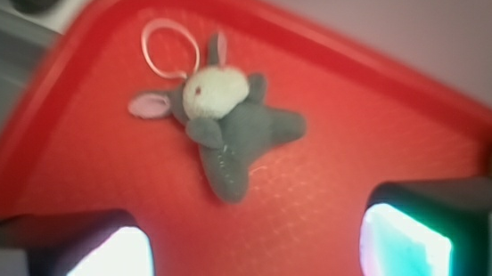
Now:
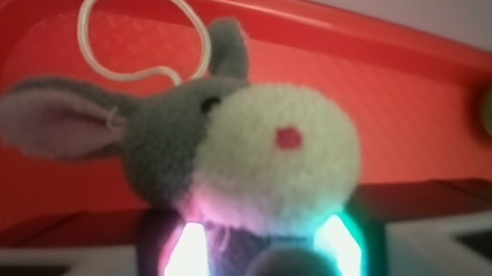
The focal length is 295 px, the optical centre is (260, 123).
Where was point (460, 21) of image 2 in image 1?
[475, 79]
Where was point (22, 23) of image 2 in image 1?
[134, 8]
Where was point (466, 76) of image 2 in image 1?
[479, 130]
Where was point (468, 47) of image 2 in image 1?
[482, 105]
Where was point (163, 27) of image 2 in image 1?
[236, 37]
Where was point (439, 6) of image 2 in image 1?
[458, 62]
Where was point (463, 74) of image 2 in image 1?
[477, 128]
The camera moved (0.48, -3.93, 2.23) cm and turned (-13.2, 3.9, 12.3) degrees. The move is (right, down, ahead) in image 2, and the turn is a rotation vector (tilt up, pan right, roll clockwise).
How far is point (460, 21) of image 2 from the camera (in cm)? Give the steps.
Match in image 1: (475, 79)
Lens distortion: too large to triangulate
Depth by eye ≈ 13.9 cm
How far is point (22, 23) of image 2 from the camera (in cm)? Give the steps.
Match in image 1: (134, 8)
Lens distortion: too large to triangulate
Depth by eye ≈ 11.8 cm
